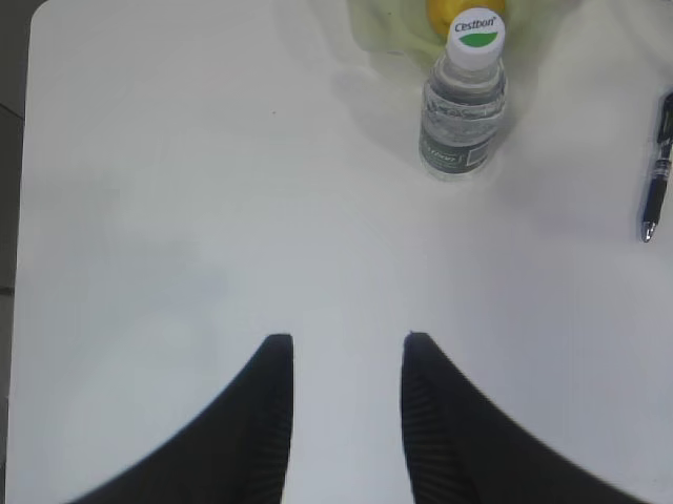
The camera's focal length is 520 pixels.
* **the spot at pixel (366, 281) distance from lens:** 445 millimeters
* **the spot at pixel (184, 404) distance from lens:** 442 millimeters
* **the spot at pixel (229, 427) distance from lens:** 79 millimeters
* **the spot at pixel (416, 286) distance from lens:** 438 millimeters
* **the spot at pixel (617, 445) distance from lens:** 386 millimeters
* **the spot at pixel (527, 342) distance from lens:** 414 millimeters
